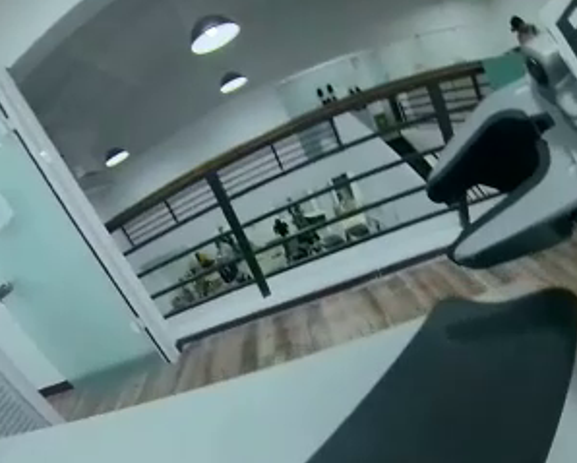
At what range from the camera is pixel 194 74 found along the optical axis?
5081 millimetres

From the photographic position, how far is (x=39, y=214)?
1265 millimetres

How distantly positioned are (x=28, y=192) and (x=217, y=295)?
4.382 feet

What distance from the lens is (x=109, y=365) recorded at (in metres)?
1.541

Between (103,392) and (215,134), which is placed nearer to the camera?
(103,392)

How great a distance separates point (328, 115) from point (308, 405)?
165.4 centimetres

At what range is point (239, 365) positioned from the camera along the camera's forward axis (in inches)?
54.99

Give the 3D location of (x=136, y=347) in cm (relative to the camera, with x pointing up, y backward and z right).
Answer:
(-69.5, -154.6, -93.6)

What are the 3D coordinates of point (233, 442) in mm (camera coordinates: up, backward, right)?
(-152, -174, -33)

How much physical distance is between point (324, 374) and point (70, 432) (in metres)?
0.303

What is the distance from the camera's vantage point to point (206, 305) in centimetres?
194.8

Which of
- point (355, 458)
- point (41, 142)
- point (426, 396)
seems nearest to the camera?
point (355, 458)

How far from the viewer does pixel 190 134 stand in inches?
219.52

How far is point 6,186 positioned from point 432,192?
188.2cm

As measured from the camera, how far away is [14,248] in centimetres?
126.6

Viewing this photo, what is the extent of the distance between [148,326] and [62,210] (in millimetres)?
838

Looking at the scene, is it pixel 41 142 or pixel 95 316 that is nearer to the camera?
pixel 41 142

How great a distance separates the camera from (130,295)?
148.1 cm

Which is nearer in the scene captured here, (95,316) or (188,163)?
(95,316)

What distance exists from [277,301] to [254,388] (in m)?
1.586

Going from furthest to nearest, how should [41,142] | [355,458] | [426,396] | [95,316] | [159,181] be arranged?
1. [159,181]
2. [95,316]
3. [41,142]
4. [426,396]
5. [355,458]

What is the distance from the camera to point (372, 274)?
1.775m

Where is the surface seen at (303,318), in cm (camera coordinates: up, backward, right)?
(-48.2, -164.4, 9.6)
